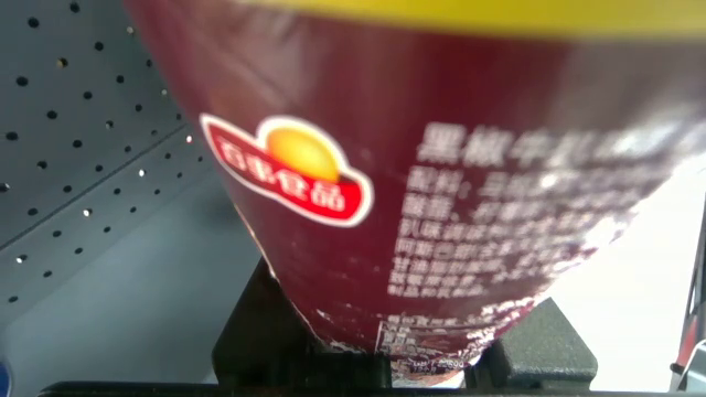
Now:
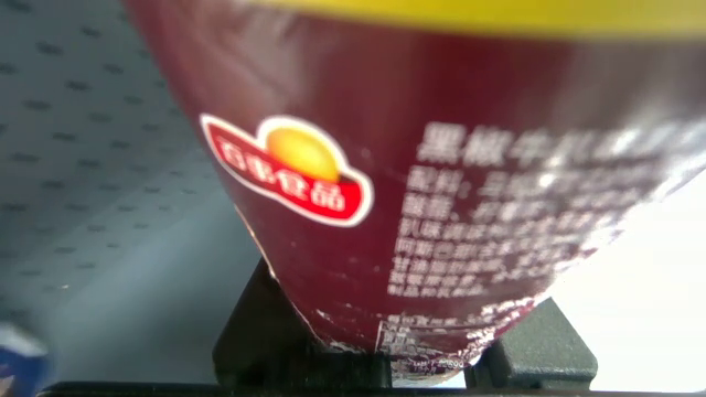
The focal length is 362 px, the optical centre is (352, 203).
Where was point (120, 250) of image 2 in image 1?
[86, 258]
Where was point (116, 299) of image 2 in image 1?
[85, 309]
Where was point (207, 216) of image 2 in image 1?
[180, 219]
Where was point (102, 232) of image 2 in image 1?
[63, 239]
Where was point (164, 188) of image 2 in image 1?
[130, 190]
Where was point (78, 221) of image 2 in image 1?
[36, 228]
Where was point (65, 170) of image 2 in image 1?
[17, 174]
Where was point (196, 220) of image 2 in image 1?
[168, 223]
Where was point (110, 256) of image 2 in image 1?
[75, 264]
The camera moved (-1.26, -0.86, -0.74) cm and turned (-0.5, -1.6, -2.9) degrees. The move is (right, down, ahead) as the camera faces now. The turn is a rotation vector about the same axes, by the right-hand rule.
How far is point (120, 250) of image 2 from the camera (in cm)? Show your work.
Match in image 1: (86, 258)
Lens distortion: small
With the camera's turn undone = (86, 258) rotated by (0.5, 1.6, 2.9) degrees = (99, 241)
Disparity in x = 99 - 120 = -21 px
Pixels from centre = 99 - 352 = -253 px
Depth = (focal length × move right - pixels from centre × move ahead) / disparity = (362 × (-1.26) - (-253) × (-0.74)) / (-21) = (-456.12 - 187.22) / (-21) = -643.34 / (-21) = 30.6 cm
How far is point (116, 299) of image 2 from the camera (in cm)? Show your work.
Match in image 1: (85, 309)
Lens distortion: small
With the camera's turn undone = (85, 309) rotated by (0.5, 1.6, 2.9) degrees = (96, 290)
Disparity in x = 96 - 116 = -20 px
Pixels from centre = 96 - 352 = -256 px
Depth = (focal length × move right - pixels from centre × move ahead) / disparity = (362 × (-1.26) - (-256) × (-0.74)) / (-20) = (-456.12 - 189.44) / (-20) = -645.56 / (-20) = 32.3 cm
